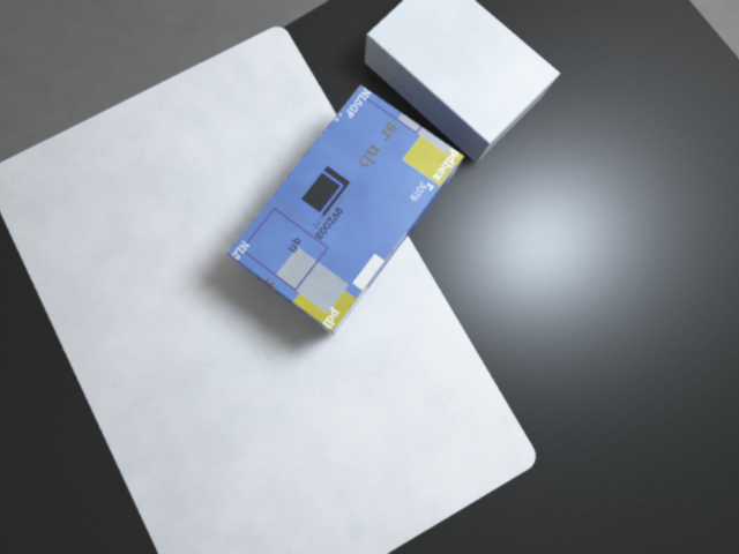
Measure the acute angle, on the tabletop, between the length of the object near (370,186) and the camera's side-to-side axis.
54 degrees
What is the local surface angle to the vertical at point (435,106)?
0 degrees
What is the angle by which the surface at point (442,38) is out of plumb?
90 degrees
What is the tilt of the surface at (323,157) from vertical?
90 degrees
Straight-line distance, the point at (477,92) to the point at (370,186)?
5.1 inches
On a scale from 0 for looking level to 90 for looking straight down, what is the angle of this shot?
80 degrees
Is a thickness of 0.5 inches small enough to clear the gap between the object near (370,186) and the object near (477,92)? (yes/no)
Yes
